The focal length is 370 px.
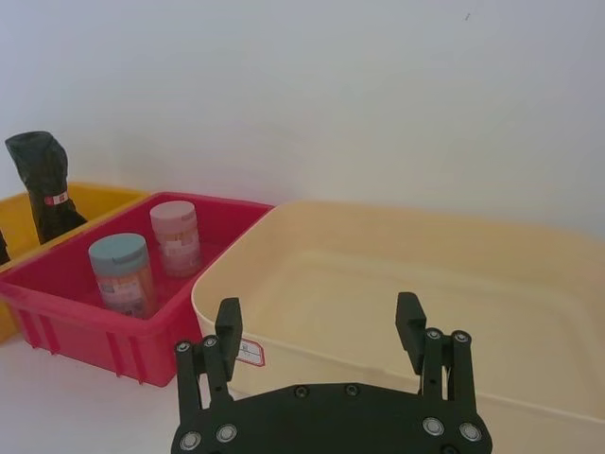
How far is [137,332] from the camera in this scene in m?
0.267

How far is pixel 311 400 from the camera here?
0.111m

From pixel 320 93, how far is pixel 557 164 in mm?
252

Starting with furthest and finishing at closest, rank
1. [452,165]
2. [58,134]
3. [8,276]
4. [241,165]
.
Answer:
[58,134]
[241,165]
[452,165]
[8,276]

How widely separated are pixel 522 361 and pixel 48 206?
52.5 cm

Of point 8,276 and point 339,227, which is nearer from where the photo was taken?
point 8,276

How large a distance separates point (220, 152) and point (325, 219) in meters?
0.162

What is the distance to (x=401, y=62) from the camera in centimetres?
36.3

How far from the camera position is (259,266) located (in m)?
0.407

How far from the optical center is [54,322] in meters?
0.304

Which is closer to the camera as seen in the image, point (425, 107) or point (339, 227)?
point (425, 107)

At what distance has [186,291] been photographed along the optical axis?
30.2 centimetres

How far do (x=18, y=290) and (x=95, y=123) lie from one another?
0.956ft

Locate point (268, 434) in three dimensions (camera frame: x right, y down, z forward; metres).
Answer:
(-0.010, 0.057, 0.101)

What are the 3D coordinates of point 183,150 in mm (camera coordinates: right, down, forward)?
(-161, -102, 496)

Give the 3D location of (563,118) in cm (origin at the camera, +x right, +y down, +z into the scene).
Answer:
(24.8, -10.3, 35.1)

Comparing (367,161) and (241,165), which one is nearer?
(367,161)

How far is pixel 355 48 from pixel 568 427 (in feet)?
1.138

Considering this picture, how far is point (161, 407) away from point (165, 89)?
367 mm

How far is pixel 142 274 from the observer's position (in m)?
0.347

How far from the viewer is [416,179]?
414mm

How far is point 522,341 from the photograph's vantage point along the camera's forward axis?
352 millimetres

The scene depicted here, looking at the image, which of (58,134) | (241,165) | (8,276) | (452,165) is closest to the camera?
(8,276)
